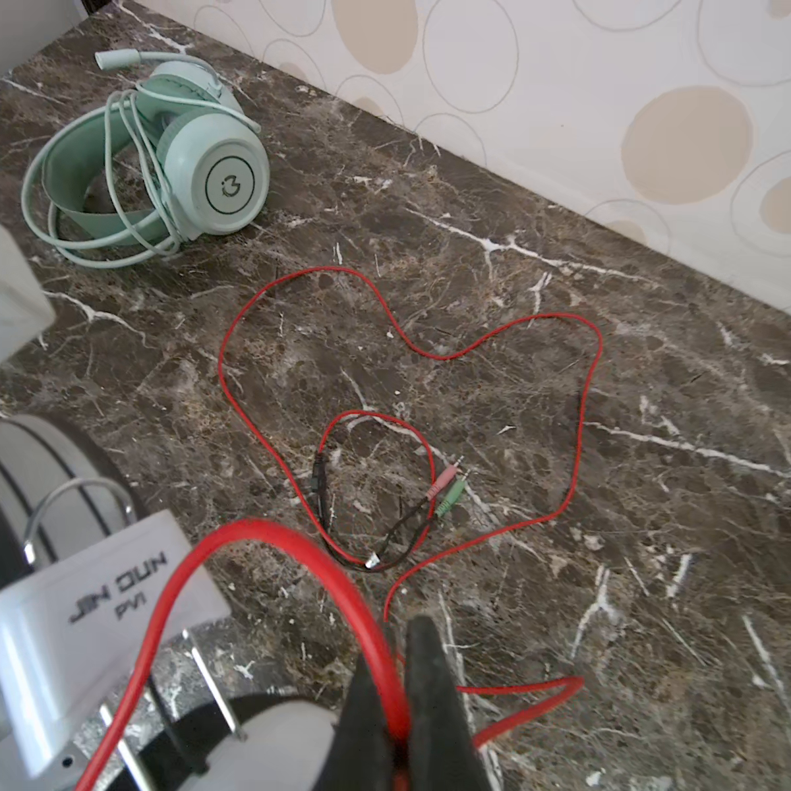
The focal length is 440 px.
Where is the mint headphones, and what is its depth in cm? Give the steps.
Location: (211, 179)
Edge pixels: (96, 267), (214, 71)
Size in pixels = √((214 - 96)² + (267 - 71)²) = 229 px
Physical size ≈ 21.0 cm
Depth = focal length · physical size / size in pixels = 440 · 21.0 / 229 = 40.3 cm
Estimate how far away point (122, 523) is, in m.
0.120
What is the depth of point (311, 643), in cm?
32.3
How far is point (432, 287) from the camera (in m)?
0.449
